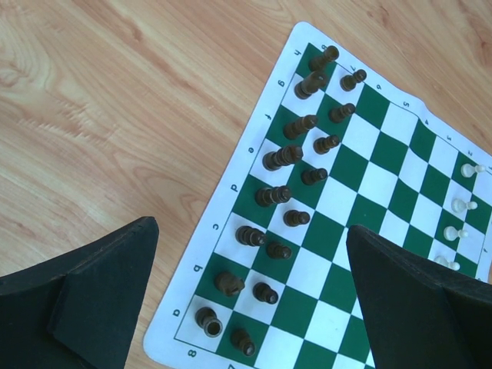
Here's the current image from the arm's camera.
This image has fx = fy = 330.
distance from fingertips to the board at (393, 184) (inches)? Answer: roughly 9.9 inches
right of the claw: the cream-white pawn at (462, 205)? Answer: yes
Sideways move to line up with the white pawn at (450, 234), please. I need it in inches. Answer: right: 8.6 inches
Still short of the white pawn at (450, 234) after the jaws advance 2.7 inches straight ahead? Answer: yes
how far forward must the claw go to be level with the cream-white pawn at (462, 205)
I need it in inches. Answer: roughly 5.9 inches
